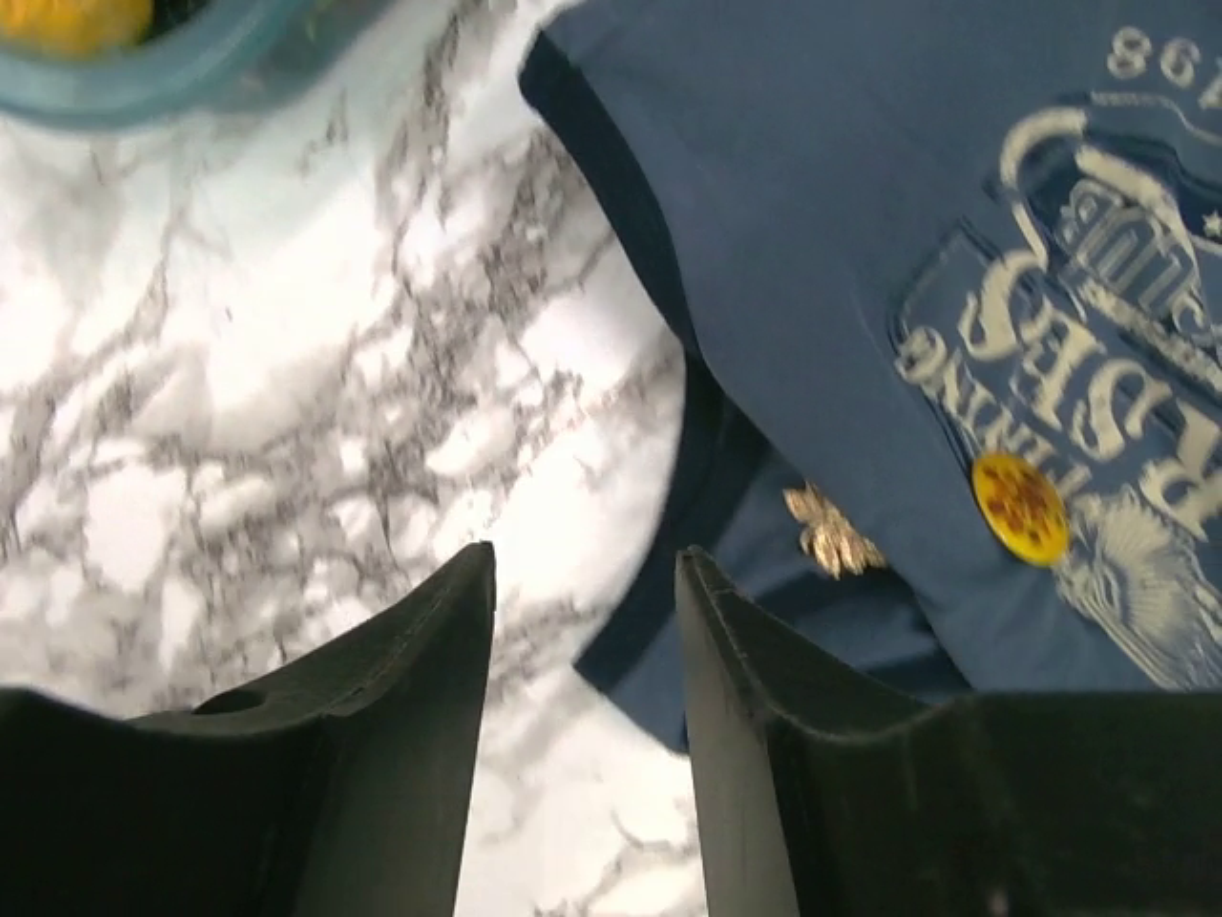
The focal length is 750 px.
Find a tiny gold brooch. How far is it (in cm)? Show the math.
Position in the image: (829, 539)
Edge pixels: (786, 497), (862, 570)
Span in pixels = √((862 - 786)² + (570 - 497)²) = 105 px
Actual span ≈ 3.8 cm
Depth = focal length · actual span / span in pixels = 750 · 3.8 / 105 = 27.1 cm
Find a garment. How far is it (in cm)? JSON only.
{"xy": [923, 220], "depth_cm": 26.6}
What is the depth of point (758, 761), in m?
0.06
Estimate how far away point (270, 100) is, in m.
0.28
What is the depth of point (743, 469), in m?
0.28
